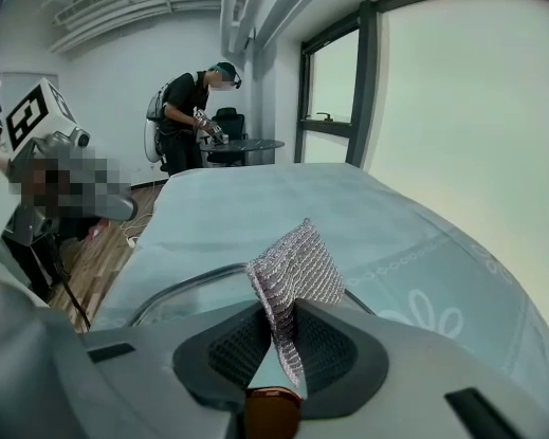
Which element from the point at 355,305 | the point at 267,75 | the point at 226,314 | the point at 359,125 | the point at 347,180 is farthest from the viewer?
the point at 267,75

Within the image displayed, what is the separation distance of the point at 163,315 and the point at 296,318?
0.531ft

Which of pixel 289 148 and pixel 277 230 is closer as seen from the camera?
pixel 277 230

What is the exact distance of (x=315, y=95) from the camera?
134.5 cm

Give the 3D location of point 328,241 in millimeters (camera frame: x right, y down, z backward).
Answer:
(92, 38, -261)

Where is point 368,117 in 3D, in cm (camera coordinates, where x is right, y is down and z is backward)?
(58.7, -64.5, -81.6)

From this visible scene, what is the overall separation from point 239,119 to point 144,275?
105.40 inches

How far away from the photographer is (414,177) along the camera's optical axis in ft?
2.148

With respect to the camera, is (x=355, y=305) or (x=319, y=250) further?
(x=355, y=305)

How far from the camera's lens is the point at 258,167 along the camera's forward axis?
0.619 meters

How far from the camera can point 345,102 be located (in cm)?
100.4

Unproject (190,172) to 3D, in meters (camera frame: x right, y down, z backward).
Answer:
(-0.323, -0.179, -0.570)

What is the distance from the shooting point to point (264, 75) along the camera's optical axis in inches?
64.10

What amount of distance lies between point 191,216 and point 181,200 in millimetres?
98

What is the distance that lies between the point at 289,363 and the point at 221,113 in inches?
112.13

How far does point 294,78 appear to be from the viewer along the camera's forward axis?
1353 millimetres

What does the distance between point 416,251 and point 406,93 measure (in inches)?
35.30

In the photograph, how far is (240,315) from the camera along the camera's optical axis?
7.9 centimetres

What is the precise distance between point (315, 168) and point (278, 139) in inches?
50.98

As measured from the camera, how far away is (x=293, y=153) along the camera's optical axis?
183.3 centimetres

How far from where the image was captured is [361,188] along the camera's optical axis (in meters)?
0.462

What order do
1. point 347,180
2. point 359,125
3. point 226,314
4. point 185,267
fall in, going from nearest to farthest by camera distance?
point 226,314 → point 185,267 → point 347,180 → point 359,125

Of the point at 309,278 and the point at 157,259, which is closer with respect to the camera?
the point at 309,278
